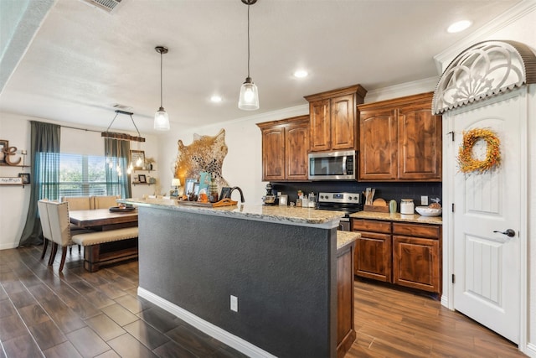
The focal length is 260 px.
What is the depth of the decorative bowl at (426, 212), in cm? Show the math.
Edges: (415, 210), (441, 213)
Actual size ≈ 31.6 cm
Size in pixels = √((441 − 415)² + (213 − 210)²) = 26 px
Depth = focal length × actual size / size in pixels = 260 × 31.6 / 26 = 316.0 cm
